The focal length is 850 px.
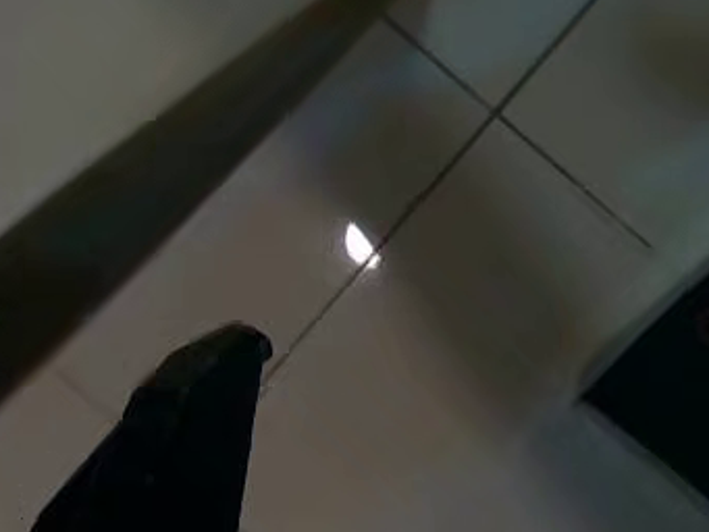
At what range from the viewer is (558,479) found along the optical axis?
0.818m

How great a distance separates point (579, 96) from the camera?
63.7 cm

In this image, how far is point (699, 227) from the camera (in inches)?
25.07

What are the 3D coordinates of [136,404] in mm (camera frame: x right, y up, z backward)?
(-22, -14, -89)

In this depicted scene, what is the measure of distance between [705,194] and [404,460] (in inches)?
16.07

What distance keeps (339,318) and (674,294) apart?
31.4 cm

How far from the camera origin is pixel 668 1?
0.574 m

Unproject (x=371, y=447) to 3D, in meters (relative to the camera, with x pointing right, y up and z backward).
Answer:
(0.018, -0.183, -0.871)

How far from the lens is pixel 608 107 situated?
0.633 metres

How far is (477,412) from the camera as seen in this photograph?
0.813 metres

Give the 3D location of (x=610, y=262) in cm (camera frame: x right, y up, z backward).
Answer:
(20.9, 0.2, -67.9)

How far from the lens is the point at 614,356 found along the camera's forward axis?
719mm

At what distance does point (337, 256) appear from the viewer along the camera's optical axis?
779 mm

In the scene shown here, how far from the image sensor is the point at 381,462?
874 millimetres
